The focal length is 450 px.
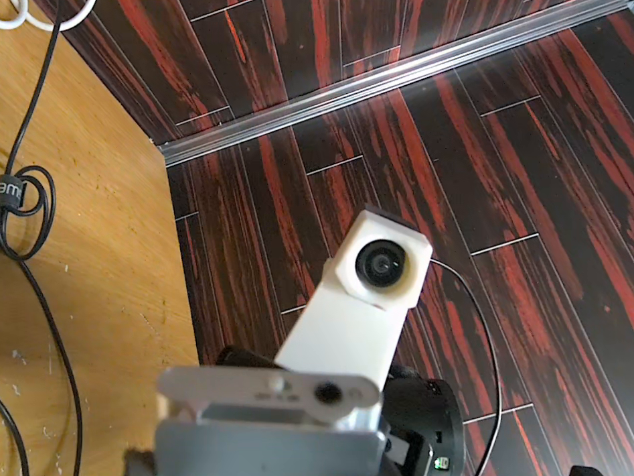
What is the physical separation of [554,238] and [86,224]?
71.8cm

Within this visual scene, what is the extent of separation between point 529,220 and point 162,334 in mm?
620

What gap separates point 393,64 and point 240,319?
539mm

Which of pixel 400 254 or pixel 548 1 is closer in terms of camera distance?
pixel 400 254

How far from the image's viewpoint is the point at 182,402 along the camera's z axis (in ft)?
0.271

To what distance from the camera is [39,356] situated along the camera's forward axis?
34.0 centimetres

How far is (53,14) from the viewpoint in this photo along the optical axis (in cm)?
51.2

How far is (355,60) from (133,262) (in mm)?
535

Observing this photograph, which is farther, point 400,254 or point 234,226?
point 234,226

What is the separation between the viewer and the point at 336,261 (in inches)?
7.07

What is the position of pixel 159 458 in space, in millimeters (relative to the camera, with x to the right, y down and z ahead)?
(-30, 38, 82)

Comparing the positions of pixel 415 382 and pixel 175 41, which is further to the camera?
pixel 175 41

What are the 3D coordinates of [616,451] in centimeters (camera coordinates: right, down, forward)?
(41.1, 27.7, 71.2)

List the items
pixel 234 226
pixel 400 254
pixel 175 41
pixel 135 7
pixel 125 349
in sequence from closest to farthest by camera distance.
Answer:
1. pixel 400 254
2. pixel 125 349
3. pixel 135 7
4. pixel 175 41
5. pixel 234 226

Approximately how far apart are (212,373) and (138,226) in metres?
0.575

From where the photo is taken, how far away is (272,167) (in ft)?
2.856

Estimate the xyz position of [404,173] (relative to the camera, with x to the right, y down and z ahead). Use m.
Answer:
(0.154, -0.112, 0.851)

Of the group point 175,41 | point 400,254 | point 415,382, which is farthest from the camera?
point 175,41

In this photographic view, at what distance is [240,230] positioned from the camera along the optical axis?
2.746 ft

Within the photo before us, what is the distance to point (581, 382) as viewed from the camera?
739mm

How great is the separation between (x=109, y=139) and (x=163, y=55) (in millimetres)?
161

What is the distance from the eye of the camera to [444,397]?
0.276m

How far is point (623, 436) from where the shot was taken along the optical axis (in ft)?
2.355
